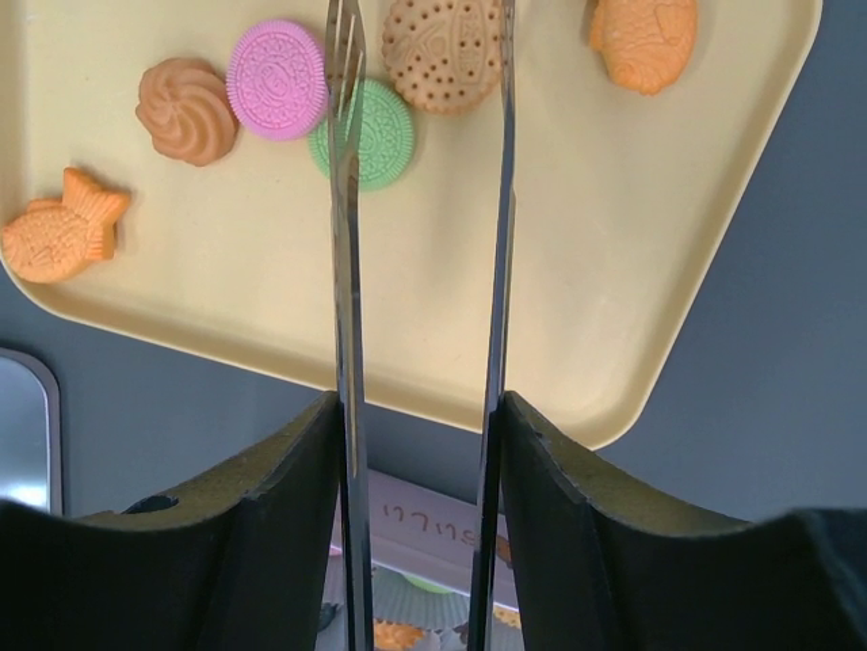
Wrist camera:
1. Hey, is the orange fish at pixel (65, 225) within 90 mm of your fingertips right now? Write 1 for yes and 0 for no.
0
